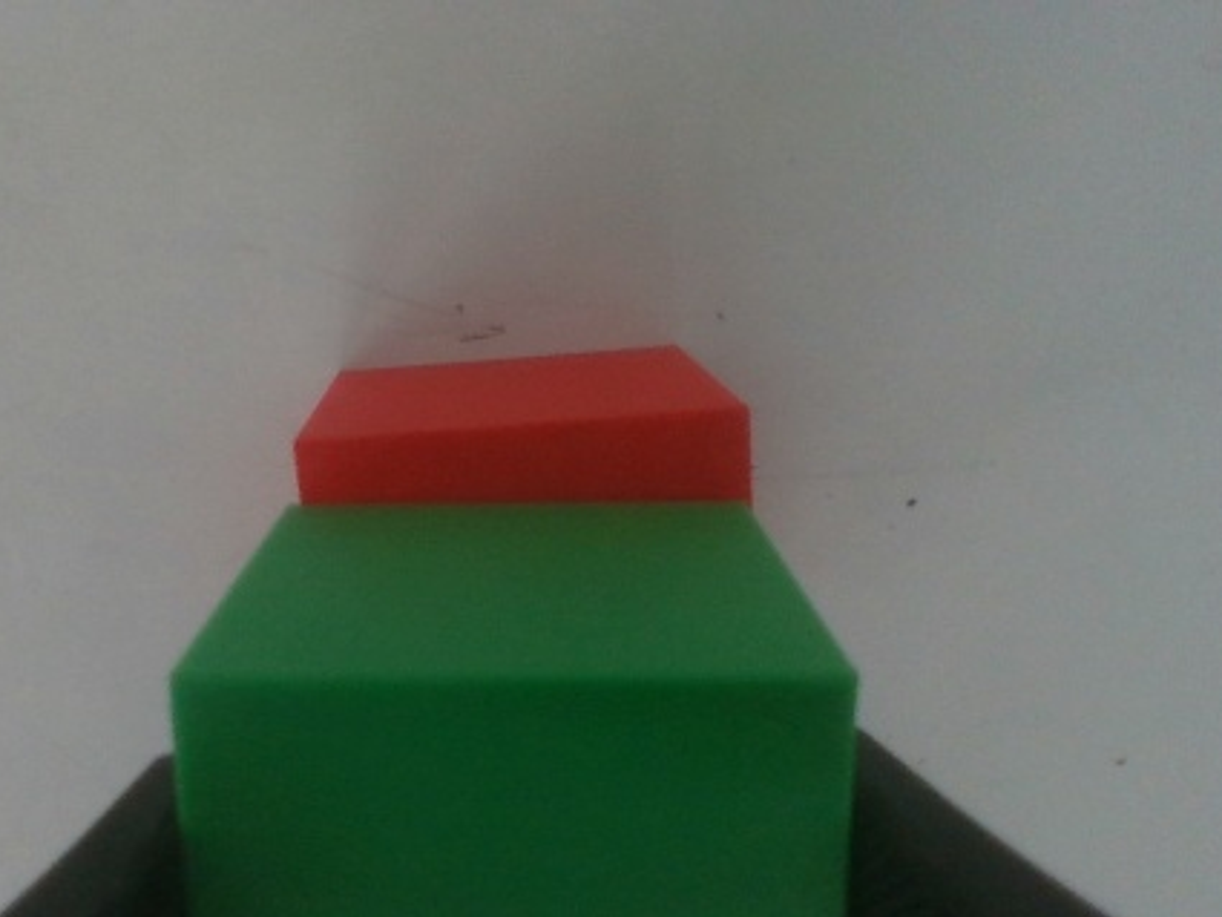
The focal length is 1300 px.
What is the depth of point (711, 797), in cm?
9.4
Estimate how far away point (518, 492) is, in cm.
14.4
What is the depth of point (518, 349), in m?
0.182
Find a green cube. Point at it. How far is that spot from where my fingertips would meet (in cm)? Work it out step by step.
Where the fingertips would meet: at (525, 856), depth ≈ 11.9 cm
Green cube: at (513, 694), depth ≈ 9.2 cm
Forward = object depth − fingertip depth = 9.2 − 11.9 = -2.7 cm
Right of the fingertips ≈ -0.2 cm
Down from the fingertips ≈ -1.9 cm
Straight-line distance = √(forward² + right² + down²) = √((-2.7)² + (-0.2)² + (-1.9)²) = 3.3 cm
